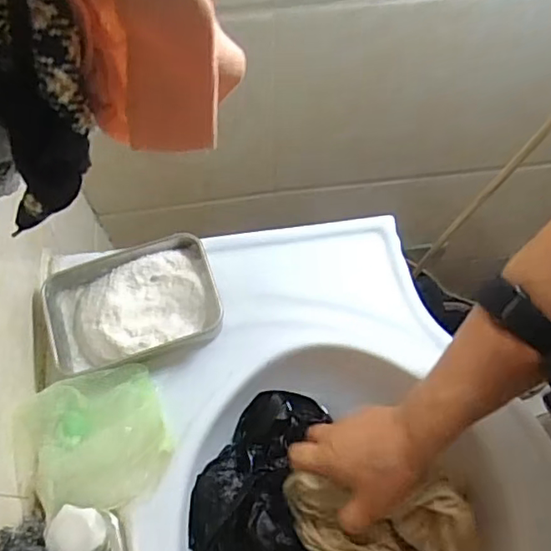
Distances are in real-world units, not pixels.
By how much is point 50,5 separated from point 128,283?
1.244 feet

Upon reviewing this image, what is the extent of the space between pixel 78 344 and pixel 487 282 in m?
0.931

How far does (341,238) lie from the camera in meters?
0.557

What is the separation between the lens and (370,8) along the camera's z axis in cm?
52.3

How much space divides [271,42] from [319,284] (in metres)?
0.235

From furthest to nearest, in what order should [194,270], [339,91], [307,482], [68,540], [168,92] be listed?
1. [339,91]
2. [194,270]
3. [307,482]
4. [68,540]
5. [168,92]

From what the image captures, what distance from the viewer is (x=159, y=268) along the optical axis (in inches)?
20.61

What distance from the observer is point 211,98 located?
0.189 m

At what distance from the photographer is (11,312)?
1.515 ft

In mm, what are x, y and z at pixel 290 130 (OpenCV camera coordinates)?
(17, -173, 682)

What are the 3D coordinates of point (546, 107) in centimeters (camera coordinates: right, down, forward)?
(33.1, -20.6, 70.0)

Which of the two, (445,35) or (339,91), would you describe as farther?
(339,91)

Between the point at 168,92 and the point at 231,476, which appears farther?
the point at 231,476

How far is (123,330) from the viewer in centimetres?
50.8

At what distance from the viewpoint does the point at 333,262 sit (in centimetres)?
55.2

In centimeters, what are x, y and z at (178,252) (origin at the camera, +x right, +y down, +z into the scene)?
(-9.0, -2.1, 53.0)

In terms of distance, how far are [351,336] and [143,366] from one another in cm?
18.8

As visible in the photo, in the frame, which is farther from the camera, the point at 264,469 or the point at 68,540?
the point at 264,469

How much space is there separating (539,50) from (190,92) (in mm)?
558

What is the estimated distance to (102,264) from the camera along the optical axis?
52.7 centimetres

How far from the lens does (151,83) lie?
0.603 feet

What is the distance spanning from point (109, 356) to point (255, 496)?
178 mm

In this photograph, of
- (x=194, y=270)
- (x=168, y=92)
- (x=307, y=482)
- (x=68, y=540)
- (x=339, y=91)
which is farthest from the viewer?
(x=339, y=91)
